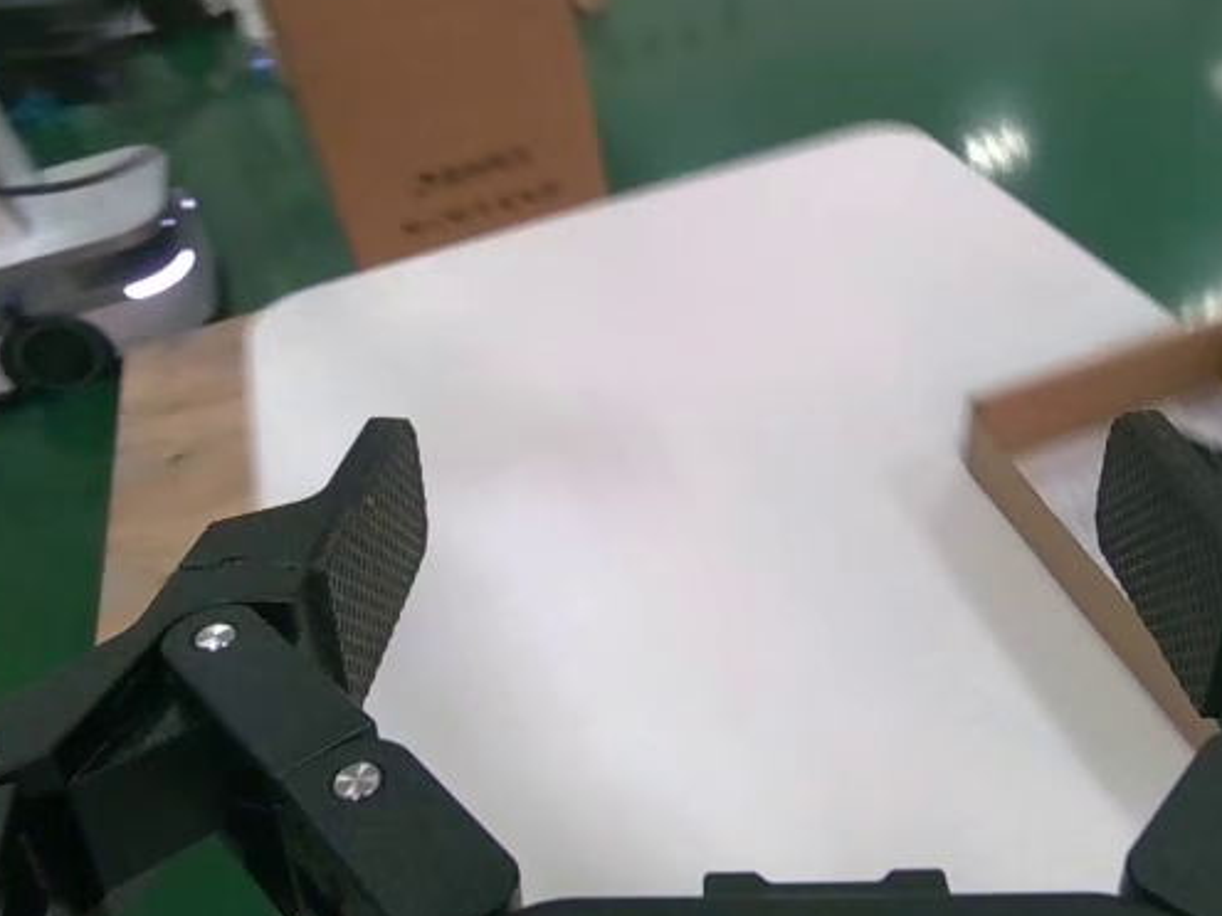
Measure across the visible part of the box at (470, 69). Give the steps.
Real span ≈ 43.9 cm
Edge pixels: (305, 119), (577, 38)
Span in the image = √((577 − 305)² + (119 − 38)²) = 284 px
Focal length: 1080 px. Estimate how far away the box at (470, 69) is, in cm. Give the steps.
Depth = focal length × real span / span in the image = 1080 × 43.9 / 284 = 166.9 cm
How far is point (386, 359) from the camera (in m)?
0.792
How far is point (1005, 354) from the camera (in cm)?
67.0
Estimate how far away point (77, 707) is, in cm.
9.3
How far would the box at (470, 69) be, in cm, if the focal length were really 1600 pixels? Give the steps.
Depth = focal length × real span / span in the image = 1600 × 43.9 / 284 = 247.3 cm
